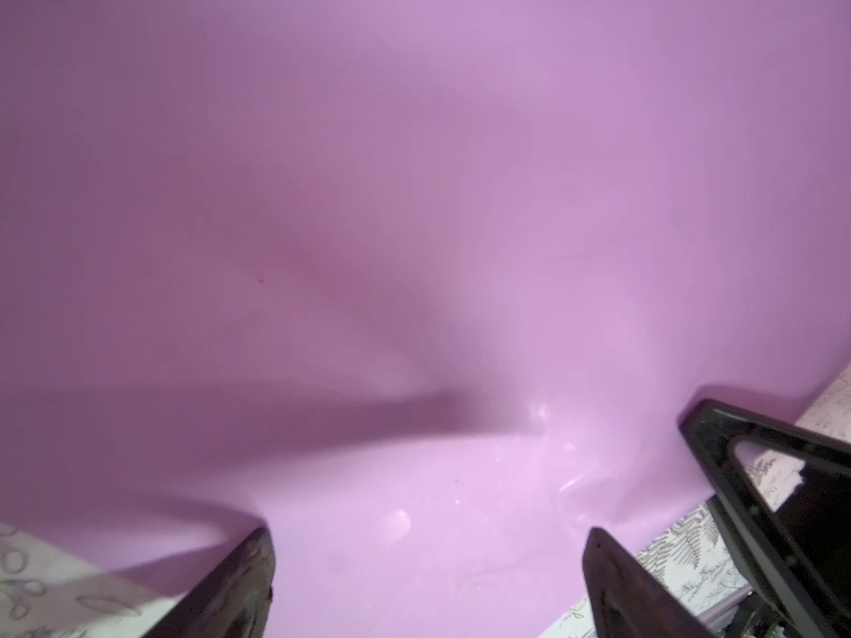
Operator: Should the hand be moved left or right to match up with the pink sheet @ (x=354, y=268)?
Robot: left
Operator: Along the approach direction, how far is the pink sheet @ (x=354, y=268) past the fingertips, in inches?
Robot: 0.4 inches
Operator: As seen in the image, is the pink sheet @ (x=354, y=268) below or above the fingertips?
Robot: above
